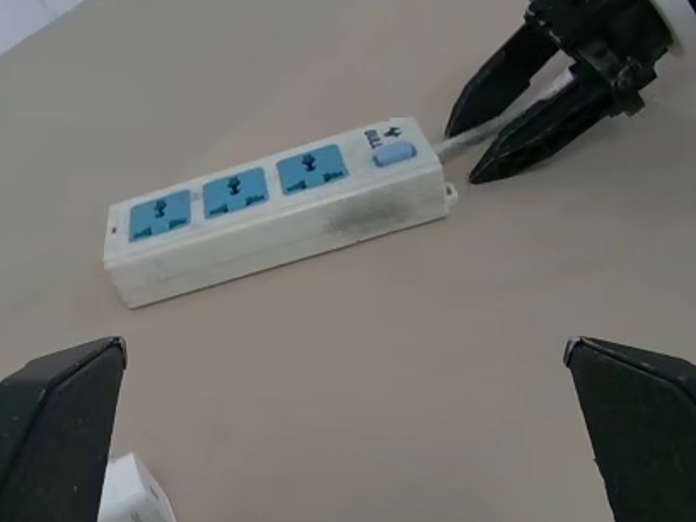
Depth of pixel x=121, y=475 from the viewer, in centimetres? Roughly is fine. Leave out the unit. 22
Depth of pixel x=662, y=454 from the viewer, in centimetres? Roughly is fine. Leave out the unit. 8
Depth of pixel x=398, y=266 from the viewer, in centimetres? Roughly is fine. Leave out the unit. 32
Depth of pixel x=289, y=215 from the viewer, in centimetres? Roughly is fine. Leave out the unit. 33
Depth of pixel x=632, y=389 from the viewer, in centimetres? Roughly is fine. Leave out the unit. 9
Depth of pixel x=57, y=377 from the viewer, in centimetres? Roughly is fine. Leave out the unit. 8
